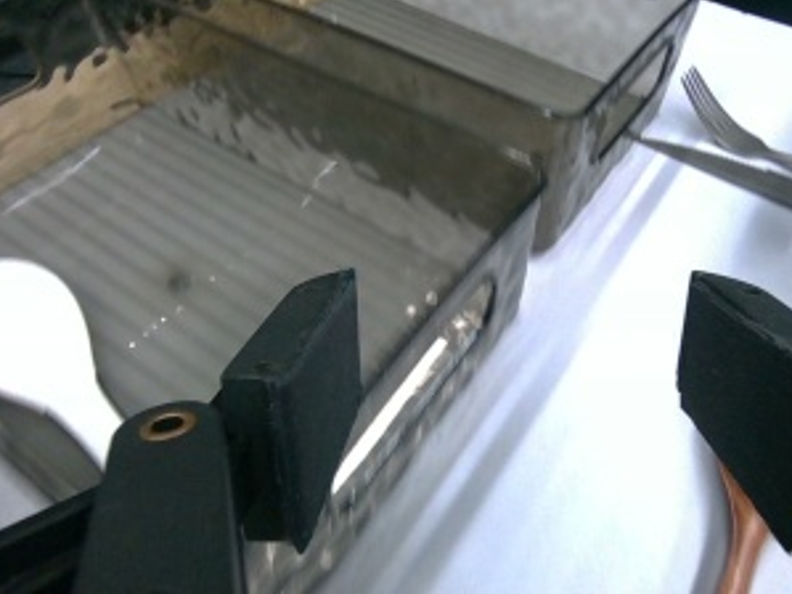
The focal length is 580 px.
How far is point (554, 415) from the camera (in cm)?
21.9
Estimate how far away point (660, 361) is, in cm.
23.7
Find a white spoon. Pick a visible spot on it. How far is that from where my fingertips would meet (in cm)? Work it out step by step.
Where the fingertips would meet: pixel (520, 313), depth ≈ 11.4 cm
White spoon: pixel (9, 332), depth ≈ 20.9 cm
Forward = object depth − fingertip depth = 20.9 − 11.4 = 9.5 cm
Right of the fingertips ≈ -17.9 cm
Down from the fingertips ≈ 1.3 cm
Total distance = √(forward² + right² + down²) = √(9.5² + (-17.9)² + 1.3²) = 20.3 cm
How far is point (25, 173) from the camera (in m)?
0.280
